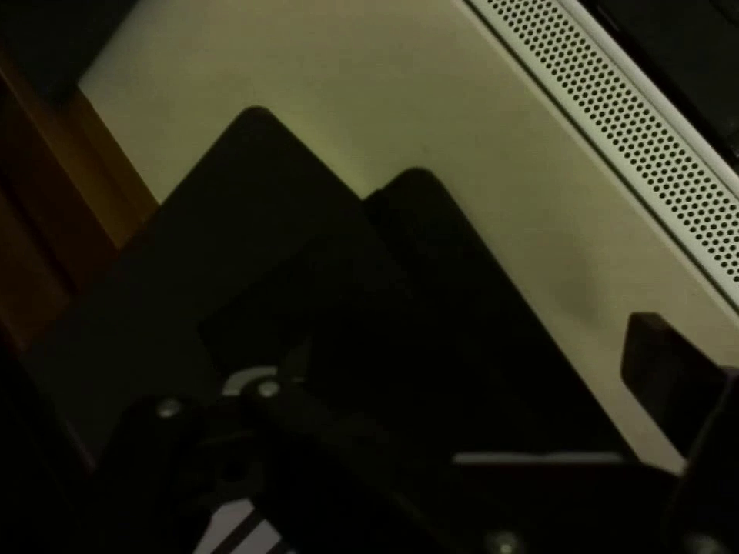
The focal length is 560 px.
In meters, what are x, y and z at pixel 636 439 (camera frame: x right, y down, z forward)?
(0.082, 0.050, 0.175)

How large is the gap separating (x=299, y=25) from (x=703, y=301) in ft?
0.525

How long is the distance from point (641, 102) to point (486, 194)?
0.640 feet

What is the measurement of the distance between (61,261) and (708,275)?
0.337 m

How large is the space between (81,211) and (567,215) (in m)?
0.189

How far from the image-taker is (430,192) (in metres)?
0.191

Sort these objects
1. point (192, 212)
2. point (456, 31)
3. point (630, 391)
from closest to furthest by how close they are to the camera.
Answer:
point (630, 391), point (456, 31), point (192, 212)

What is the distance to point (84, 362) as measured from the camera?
0.717 ft

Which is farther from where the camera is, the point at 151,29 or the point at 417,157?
the point at 151,29

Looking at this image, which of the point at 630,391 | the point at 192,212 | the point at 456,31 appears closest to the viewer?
the point at 630,391

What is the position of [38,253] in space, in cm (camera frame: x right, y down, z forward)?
(-14.2, -1.0, 24.2)

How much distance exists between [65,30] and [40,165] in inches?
2.24

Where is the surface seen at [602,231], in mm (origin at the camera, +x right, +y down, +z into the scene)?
(70, -14, 170)

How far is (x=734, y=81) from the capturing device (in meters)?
0.703

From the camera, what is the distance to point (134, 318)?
218mm

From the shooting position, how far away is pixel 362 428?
9.4 centimetres

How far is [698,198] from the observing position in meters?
0.324

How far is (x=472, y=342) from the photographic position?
0.187m

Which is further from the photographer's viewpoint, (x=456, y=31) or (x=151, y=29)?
(x=151, y=29)

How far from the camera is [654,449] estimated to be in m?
0.173

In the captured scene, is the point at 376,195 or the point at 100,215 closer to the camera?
the point at 376,195

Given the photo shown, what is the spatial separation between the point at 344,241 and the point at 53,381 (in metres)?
0.126

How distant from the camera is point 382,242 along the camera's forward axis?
0.642 ft
